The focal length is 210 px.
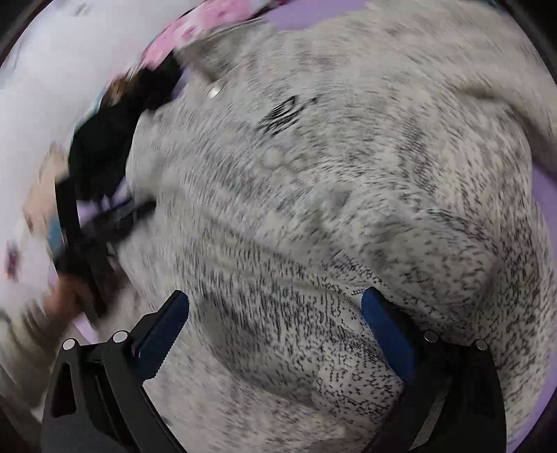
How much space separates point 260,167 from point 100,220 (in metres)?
0.249

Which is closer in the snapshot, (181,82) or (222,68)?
(222,68)

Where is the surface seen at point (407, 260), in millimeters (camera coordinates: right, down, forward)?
(54, 11, 75)

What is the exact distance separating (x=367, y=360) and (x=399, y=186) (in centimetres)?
7.9

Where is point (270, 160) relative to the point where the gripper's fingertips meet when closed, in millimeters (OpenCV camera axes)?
(-4, -86, 11)

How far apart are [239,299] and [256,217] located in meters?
0.051

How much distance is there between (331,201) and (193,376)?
15.4 centimetres

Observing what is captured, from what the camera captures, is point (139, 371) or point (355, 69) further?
point (355, 69)

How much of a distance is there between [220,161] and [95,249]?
211mm

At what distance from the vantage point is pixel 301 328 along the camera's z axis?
9.9cm

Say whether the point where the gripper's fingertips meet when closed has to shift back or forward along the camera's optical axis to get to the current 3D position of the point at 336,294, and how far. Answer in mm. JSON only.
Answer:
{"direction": "back", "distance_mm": 34}

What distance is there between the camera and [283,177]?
13.0 cm

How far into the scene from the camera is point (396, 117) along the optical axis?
0.289 feet

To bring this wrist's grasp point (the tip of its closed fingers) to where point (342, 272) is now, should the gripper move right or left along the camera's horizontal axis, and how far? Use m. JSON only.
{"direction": "right", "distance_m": 0.031}

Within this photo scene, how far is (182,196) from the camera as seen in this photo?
7.72 inches

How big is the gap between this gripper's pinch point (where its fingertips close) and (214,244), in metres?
0.055

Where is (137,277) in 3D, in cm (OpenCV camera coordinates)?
(-15.8, 4.9, 20.8)

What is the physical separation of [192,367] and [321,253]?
0.413 ft

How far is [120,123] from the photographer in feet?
1.167

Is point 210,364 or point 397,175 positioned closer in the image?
point 397,175

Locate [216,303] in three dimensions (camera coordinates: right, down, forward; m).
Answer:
(-0.038, 0.045, 0.131)

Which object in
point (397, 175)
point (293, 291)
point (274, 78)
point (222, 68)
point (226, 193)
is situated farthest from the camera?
point (222, 68)

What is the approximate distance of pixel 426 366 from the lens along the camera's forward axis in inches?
1.84

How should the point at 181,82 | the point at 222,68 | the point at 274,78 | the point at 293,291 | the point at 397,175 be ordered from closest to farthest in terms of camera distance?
the point at 397,175
the point at 293,291
the point at 274,78
the point at 222,68
the point at 181,82

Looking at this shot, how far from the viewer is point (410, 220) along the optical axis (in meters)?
0.077

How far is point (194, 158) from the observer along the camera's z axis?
208mm

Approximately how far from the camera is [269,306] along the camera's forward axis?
11.1 cm
